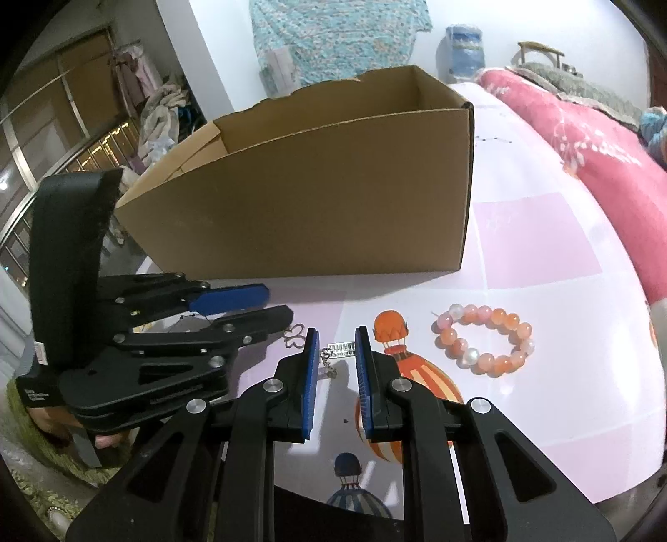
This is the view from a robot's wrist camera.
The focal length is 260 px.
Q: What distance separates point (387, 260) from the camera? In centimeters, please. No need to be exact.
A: approx. 17 centimeters
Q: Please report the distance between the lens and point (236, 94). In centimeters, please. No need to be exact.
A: approx. 133 centimeters
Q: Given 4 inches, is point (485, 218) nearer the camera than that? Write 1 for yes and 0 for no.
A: 0
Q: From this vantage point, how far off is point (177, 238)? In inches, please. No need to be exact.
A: approx. 7 inches
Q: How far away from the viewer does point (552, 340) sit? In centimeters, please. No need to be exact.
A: approx. 11 centimeters
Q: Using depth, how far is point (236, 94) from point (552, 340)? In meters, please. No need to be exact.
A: approx. 1.96 meters
